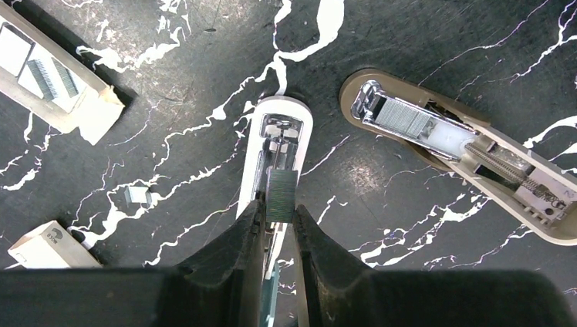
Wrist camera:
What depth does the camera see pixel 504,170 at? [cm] 14.2 cm
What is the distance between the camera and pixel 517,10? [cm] 14.4 cm
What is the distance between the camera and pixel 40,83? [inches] 5.8 in
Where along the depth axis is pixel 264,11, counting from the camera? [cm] 14.5 cm
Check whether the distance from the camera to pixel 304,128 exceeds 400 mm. no
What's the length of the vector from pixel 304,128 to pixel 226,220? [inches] 3.2 in
